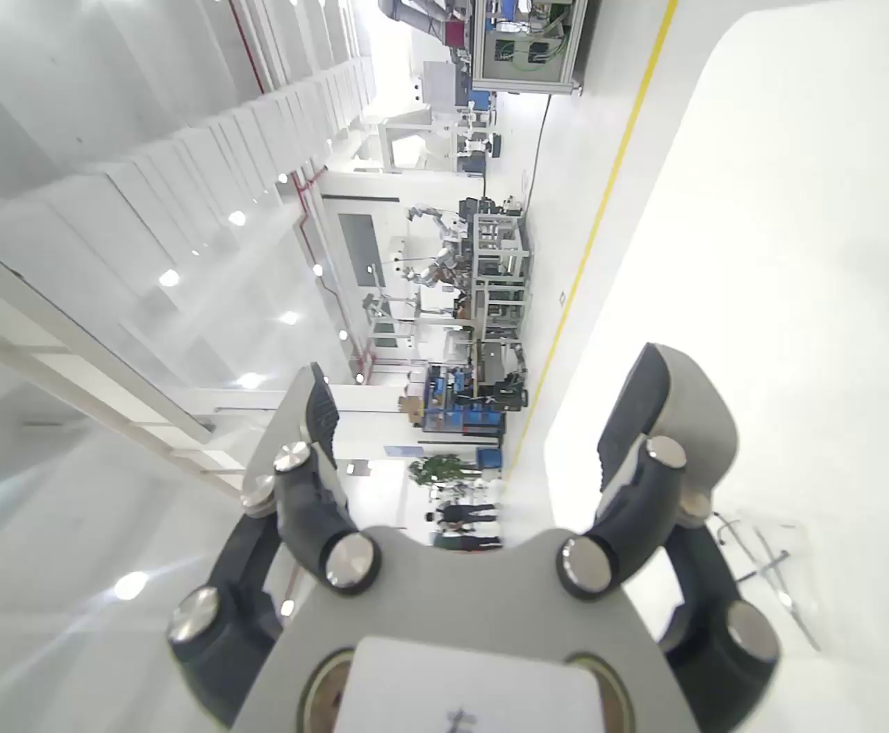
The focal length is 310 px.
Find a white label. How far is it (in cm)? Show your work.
Location: (403, 686)
Edges: (346, 685), (597, 685)
Size in the image = 597 - 346 = 251 px
True size ≈ 3.5 cm
Depth = focal length · true size / size in the image = 310 · 3.5 / 251 = 4.3 cm
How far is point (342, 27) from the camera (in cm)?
548.6
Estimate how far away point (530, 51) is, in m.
2.522
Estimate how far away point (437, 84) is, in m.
5.554
